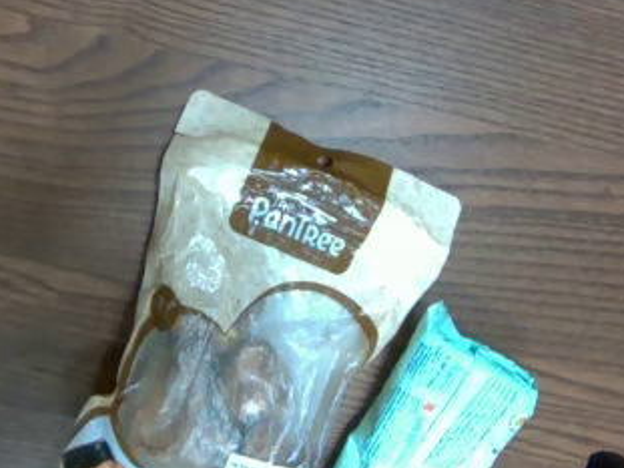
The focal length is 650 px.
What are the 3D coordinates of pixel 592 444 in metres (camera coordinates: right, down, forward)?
(0.163, 0.124, 0.401)

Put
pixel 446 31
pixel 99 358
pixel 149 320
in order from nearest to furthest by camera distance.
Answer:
pixel 149 320
pixel 99 358
pixel 446 31

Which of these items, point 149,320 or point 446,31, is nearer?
point 149,320

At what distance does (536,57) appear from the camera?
378 millimetres

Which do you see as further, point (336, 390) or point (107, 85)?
point (336, 390)

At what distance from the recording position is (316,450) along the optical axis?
34.7 cm

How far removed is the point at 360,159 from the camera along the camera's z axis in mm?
354

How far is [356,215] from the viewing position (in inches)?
13.52

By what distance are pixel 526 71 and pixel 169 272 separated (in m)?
0.223

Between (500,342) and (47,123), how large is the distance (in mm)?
276

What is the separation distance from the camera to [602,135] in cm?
38.9

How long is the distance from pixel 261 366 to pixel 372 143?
133 millimetres

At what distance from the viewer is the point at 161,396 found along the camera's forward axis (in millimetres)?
309

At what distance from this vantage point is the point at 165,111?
0.336 meters

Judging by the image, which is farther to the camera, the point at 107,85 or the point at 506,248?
the point at 506,248

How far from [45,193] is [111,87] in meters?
0.065

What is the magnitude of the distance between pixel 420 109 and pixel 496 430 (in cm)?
17.5

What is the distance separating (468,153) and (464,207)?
1.17 inches

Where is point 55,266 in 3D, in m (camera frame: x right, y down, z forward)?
(-0.135, 0.017, 0.329)

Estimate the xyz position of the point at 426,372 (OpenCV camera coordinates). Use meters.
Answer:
(0.058, 0.071, 0.343)

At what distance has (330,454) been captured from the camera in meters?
0.368

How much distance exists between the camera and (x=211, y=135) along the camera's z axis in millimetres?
332

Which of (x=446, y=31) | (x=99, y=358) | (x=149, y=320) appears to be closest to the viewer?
(x=149, y=320)
